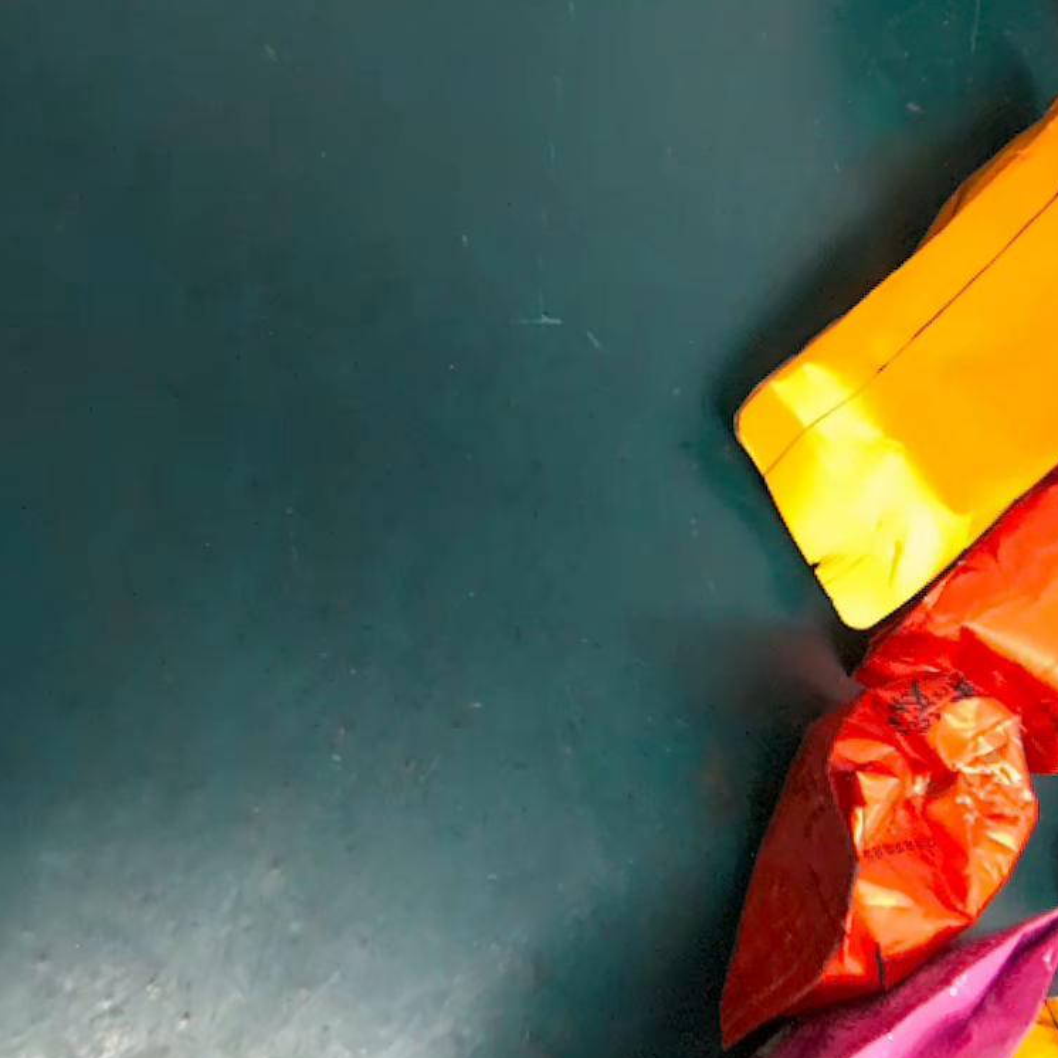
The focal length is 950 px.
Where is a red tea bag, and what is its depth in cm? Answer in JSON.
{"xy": [904, 807], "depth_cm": 18.2}
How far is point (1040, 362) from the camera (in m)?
0.205
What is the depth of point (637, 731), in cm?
18.6
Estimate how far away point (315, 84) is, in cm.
14.7
